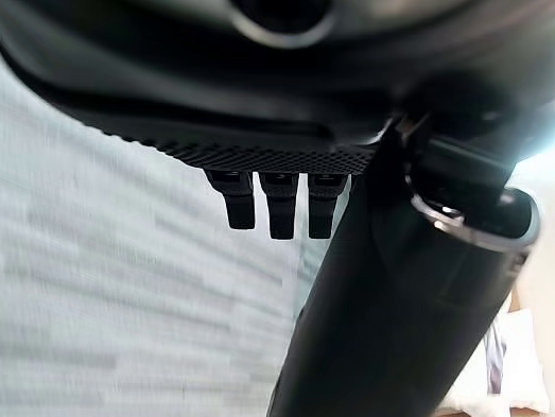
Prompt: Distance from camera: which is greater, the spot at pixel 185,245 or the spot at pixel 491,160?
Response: The spot at pixel 185,245

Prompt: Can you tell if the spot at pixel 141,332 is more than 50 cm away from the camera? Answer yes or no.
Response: Yes

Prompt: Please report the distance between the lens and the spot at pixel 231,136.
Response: 6.7 cm

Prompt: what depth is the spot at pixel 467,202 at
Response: 6.3 cm

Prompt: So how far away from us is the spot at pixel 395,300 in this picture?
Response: 6.4 cm

